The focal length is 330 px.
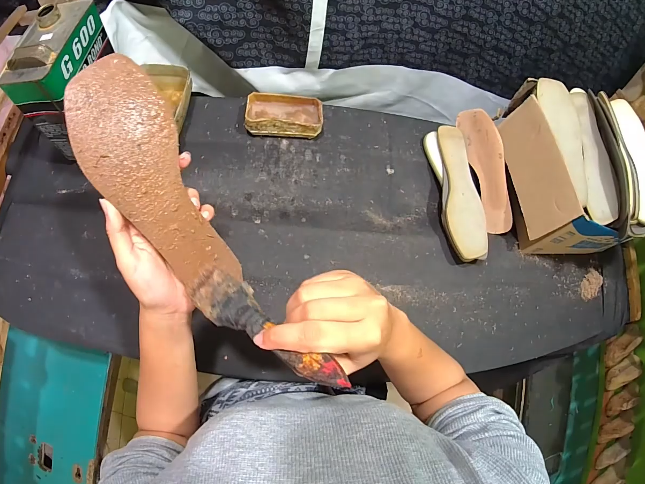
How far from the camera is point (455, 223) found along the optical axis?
20.29 inches

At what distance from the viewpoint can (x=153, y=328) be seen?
0.263 meters

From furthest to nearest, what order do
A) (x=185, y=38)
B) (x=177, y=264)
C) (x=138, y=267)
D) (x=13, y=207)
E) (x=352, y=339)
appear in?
1. (x=185, y=38)
2. (x=13, y=207)
3. (x=177, y=264)
4. (x=138, y=267)
5. (x=352, y=339)

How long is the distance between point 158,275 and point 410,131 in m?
0.515

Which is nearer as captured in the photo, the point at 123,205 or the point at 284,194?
the point at 123,205

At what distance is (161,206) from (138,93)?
0.097 meters

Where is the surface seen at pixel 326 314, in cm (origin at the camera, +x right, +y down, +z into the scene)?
(0.4, 4.6, 20.6)

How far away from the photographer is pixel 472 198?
0.543 metres

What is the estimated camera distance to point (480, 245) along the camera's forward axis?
511 mm

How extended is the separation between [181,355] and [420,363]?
0.234 meters

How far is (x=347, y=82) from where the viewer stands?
0.718 metres

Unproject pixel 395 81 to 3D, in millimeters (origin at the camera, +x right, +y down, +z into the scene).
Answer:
(199, -392, 749)

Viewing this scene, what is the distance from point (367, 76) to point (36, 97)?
684 millimetres

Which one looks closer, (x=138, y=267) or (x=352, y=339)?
(x=352, y=339)

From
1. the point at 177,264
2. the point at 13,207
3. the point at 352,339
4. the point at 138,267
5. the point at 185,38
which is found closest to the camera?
the point at 352,339

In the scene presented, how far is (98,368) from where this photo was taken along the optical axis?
0.590m

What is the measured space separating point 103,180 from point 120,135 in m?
0.038

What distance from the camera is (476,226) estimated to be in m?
0.523

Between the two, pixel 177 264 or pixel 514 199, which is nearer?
pixel 177 264

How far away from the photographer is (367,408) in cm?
27.4

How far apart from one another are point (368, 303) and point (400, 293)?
30.2 cm

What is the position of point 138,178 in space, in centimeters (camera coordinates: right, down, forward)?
(-14.2, -4.9, 22.6)

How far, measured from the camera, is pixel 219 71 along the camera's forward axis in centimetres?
74.5
